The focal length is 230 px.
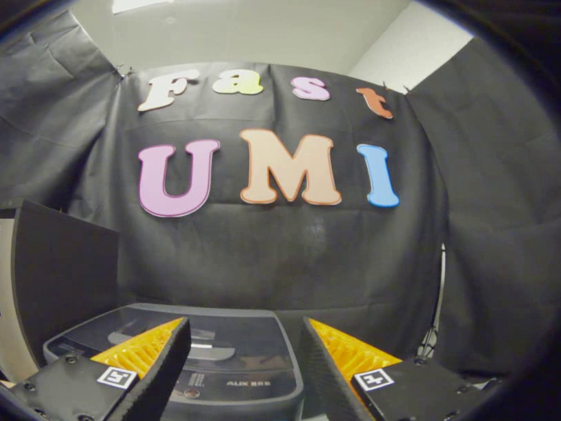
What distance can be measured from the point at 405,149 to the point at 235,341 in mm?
1050

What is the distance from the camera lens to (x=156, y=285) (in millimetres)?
597

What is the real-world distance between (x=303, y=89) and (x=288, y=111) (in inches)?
8.56

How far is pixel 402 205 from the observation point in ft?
2.592

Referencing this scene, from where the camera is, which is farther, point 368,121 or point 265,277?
point 368,121

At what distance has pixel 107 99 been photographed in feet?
2.350

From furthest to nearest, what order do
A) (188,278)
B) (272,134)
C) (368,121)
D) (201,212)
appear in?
(368,121)
(272,134)
(201,212)
(188,278)

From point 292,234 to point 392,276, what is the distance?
1.316 ft

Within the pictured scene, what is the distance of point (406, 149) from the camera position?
89.6 cm

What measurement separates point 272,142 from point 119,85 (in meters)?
0.939

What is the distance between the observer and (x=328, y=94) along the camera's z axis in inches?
36.51

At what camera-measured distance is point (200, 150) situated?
715 millimetres

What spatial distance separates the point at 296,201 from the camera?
0.715 meters

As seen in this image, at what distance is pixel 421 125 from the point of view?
3.255 ft

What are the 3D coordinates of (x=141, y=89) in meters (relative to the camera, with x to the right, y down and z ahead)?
(-0.650, -0.724, 0.807)

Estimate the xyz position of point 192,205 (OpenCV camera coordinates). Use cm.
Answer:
(-27.1, -2.3, 66.9)

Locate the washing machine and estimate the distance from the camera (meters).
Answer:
(221,377), 0.176 meters

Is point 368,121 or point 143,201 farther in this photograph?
point 368,121
